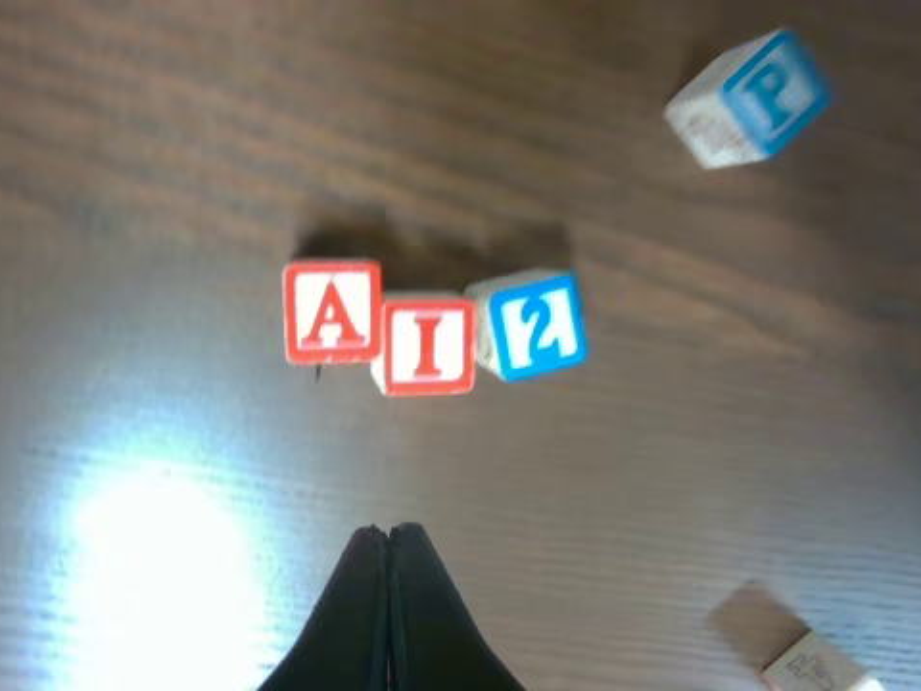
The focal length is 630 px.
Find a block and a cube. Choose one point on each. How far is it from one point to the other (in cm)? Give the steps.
Block: pixel (755, 98), depth ~ 19.9 cm
Cube: pixel (532, 344), depth ~ 20.2 cm
Difference in the image plane ~ 10.7 cm
Depth difference = 20.2 - 19.9 = 0.3 cm
Straight-line distance = sqrt(difference in the image plane**2 + depth difference**2) = sqrt(10.7**2 + 0.3**2) = 10.7 cm
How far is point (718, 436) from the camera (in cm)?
25.1
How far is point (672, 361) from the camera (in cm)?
24.3
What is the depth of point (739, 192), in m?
0.236
